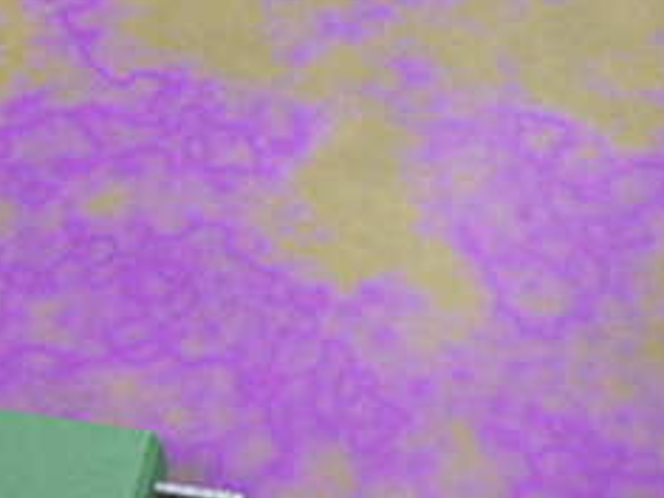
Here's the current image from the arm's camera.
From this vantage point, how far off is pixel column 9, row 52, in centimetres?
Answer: 27.2 cm.
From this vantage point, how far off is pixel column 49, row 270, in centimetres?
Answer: 23.3 cm.
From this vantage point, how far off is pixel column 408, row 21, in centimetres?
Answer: 28.0 cm.
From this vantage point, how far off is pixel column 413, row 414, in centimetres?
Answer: 21.3 cm.
